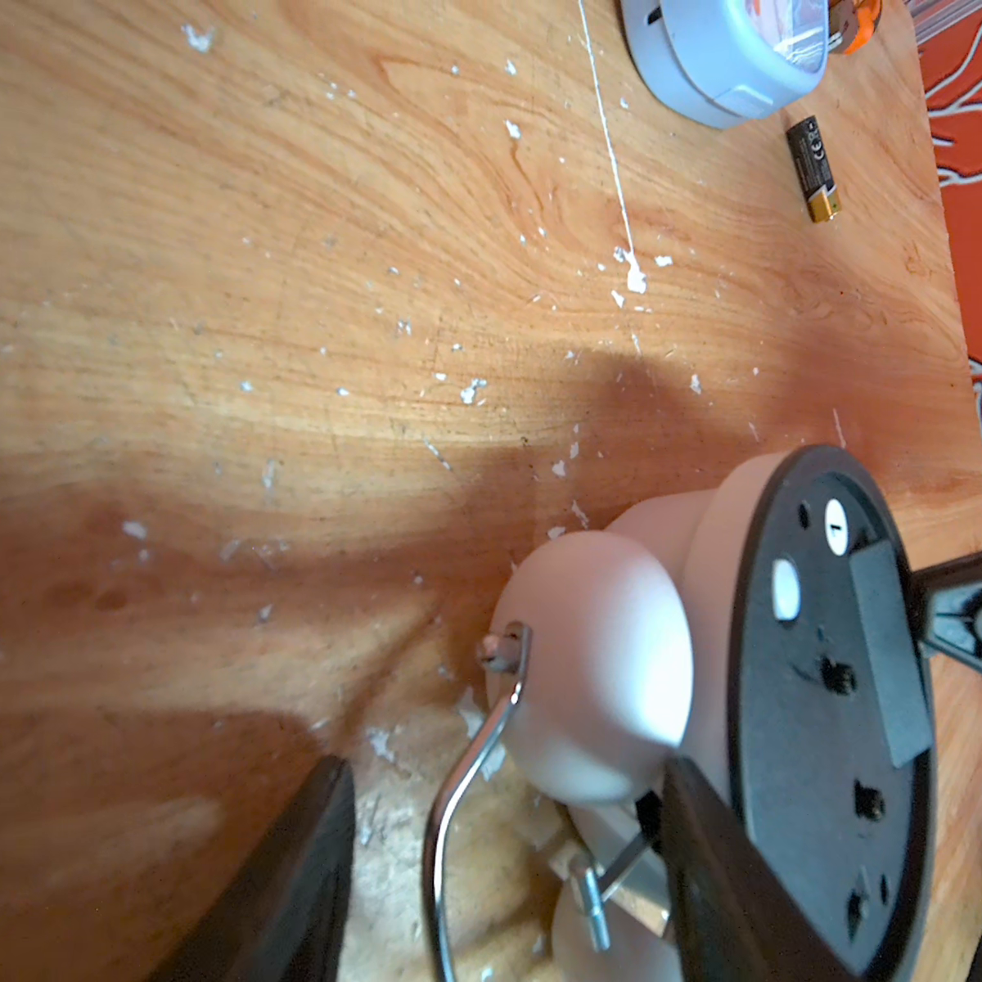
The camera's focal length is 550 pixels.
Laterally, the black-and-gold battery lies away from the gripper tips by 15 centimeters to the right.
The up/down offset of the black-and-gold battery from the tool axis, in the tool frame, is 11 centimeters up.
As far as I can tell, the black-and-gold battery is 29 centimeters from the camera.
